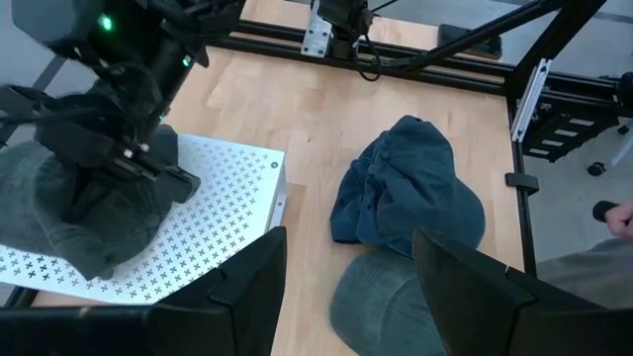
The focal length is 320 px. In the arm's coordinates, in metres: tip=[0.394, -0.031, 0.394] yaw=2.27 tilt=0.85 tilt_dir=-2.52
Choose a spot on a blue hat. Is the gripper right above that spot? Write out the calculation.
Blue hat: pixel (403, 193)
Where the gripper would land: (303, 327)
Offset right in the image ≈ 0.124 m
Offset up in the image ≈ 0.153 m
Image right, in the arm's axes = (cos(yaw), sin(yaw)) = (cos(2.27), sin(2.27)) = (-0.644, 0.765)
Image up, in the arm's axes = (-sin(yaw), cos(yaw)) = (-0.765, -0.644)
Move = offset right × image right + offset up × image up = 0.124 × (-0.644, 0.765) + 0.153 × (-0.765, -0.644) = (-0.197, -0.004) m
New position = tip + move = (0.394, -0.031) + (-0.197, -0.004) = (0.197, -0.035) m
Length of the move = √((-0.197)² + (-0.004)²) = 0.197 m
Lined up (within 0.02 m)? 0.197 ≥ 0.02, so no
